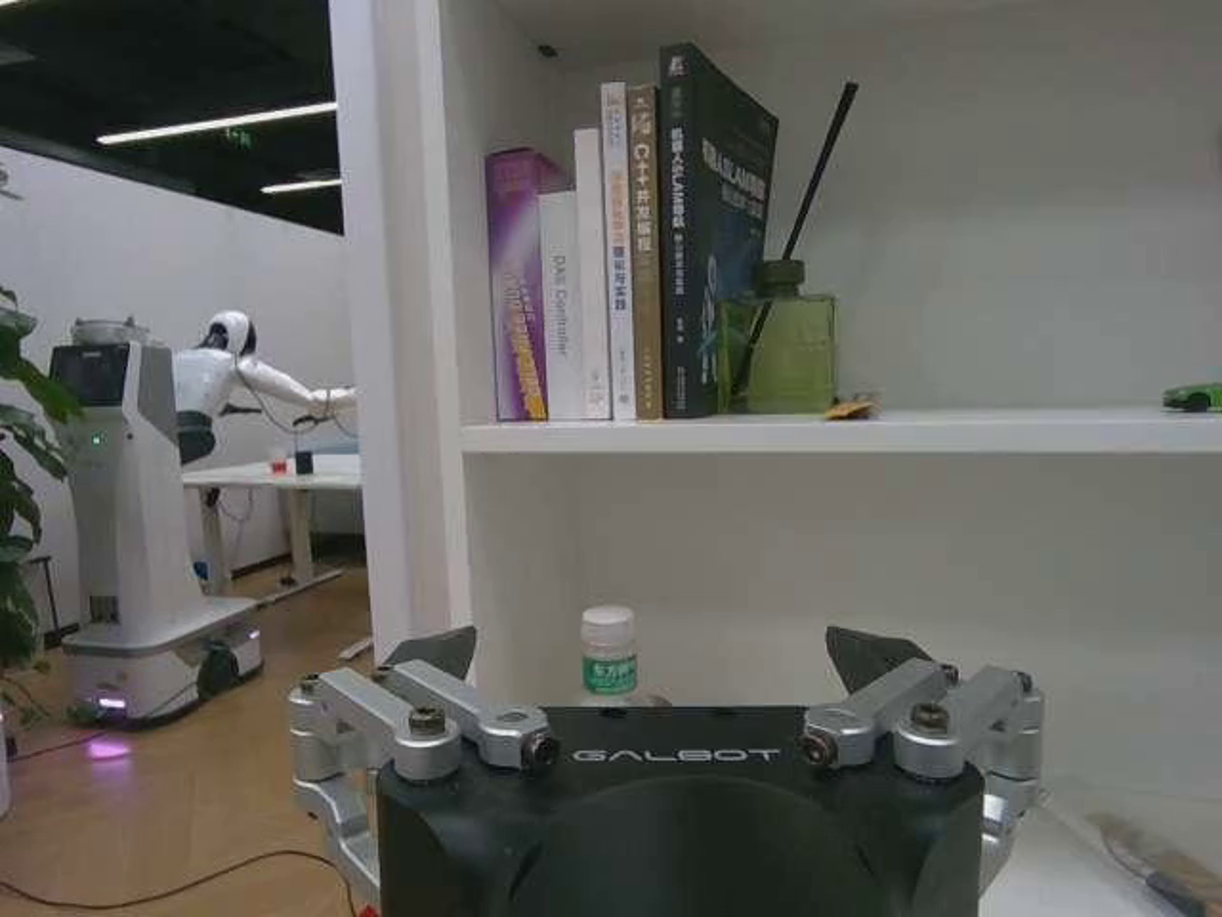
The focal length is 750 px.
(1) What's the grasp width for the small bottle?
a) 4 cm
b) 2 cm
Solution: a
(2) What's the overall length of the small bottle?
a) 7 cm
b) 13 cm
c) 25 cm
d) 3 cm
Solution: a
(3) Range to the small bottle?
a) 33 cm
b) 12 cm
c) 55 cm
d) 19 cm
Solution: c
